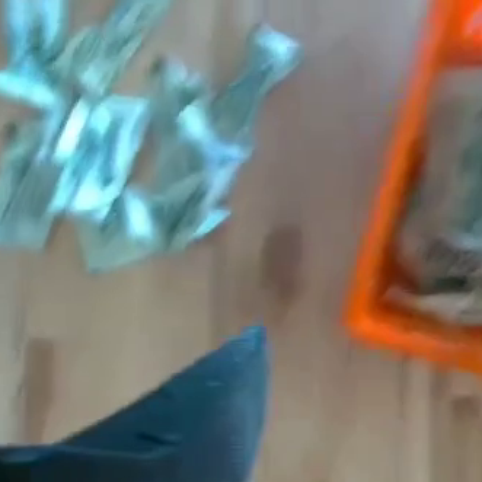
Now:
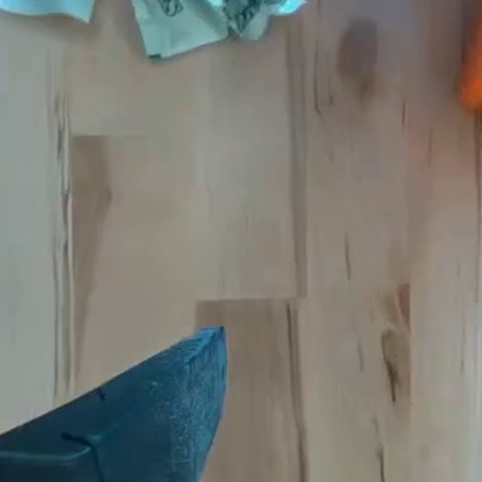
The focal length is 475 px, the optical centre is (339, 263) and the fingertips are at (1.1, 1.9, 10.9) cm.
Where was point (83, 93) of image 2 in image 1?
[39, 305]
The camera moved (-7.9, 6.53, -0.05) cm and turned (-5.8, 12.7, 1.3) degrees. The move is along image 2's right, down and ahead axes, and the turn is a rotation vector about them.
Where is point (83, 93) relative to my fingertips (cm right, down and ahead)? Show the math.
Same point in image 1: (39, 305)
Lens distortion: small
Corrected for the turn = (39, 305) rotated by (5.8, -12.7, -1.3) degrees = (-133, 269)
Disparity in x = -133 − 83 = -216 px
Pixels from centre = -133 − 339 = -472 px
Depth = (focal length × move right − pixels from centre × move ahead) / disparity = (475 × (-7.9) − (-472) × (-0.05)) / (-216) = (-3752.5 − 23.6) / (-216) = -3776.1 / (-216) = 17.5 cm
Right of the camera = (x − centre x) × depth / focal length = (83 − 339) × 17.5 / 475 = -9.4 cm
Down from the camera = (y − centre y) × depth / focal length = (93 − 263) × 17.5 / 475 = -6.3 cm
From the fingertips = (right, down, depth) − fingertips = (-9.4, -6.3, 17.5) − (1.1, 1.9, 10.9) = (-10.5, -8.2, 6.6) cm
Between the fingers? no
